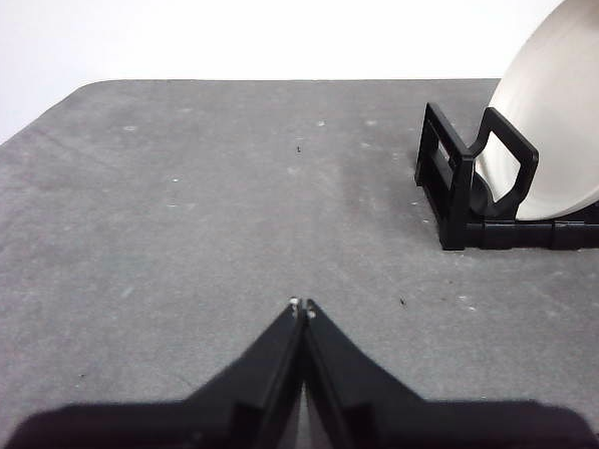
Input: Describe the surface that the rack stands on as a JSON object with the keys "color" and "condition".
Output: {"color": "gray", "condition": "scuffed"}
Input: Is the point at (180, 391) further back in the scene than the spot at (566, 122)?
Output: No.
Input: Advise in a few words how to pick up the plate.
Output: Pinch the rim gently and lift
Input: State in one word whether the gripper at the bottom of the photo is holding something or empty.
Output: empty
